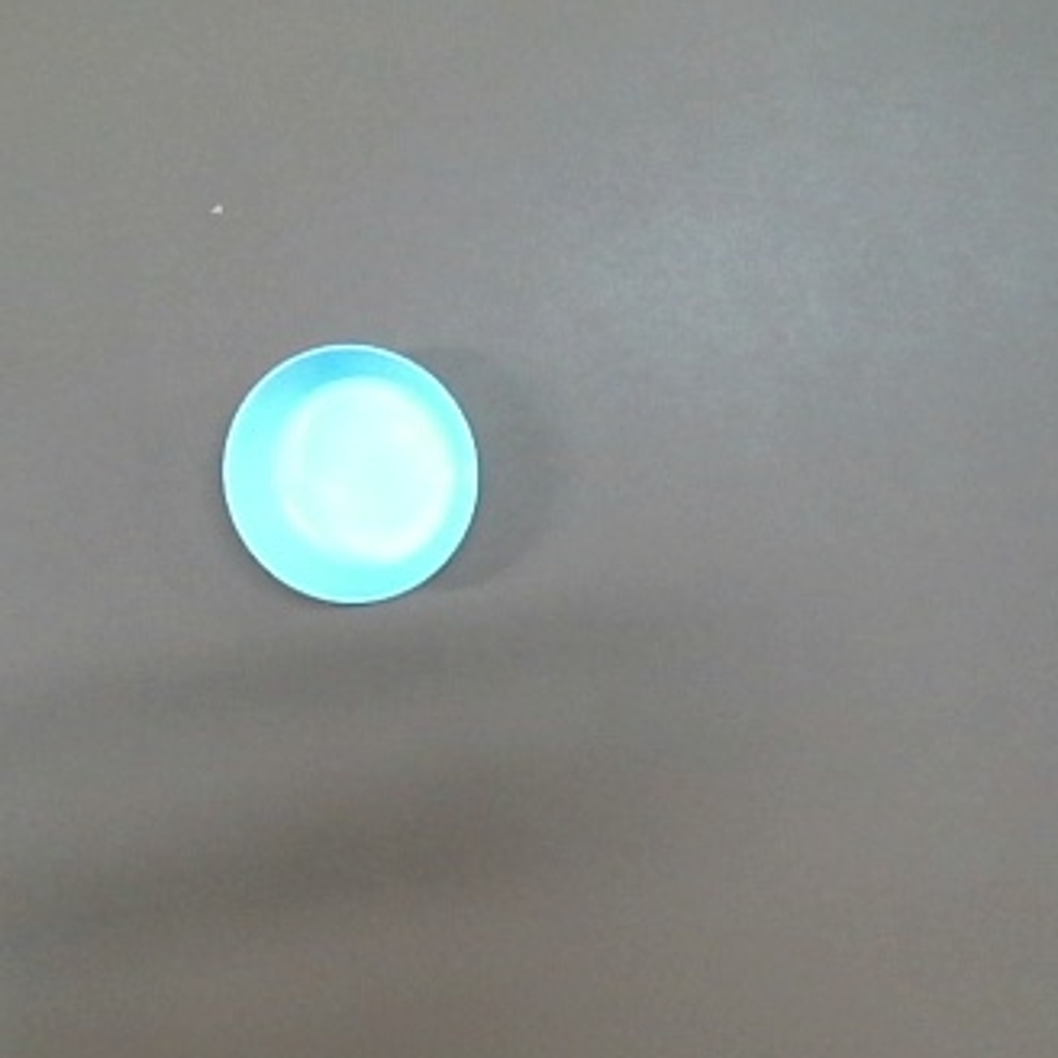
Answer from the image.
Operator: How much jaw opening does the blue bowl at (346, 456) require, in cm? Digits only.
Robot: 11.9
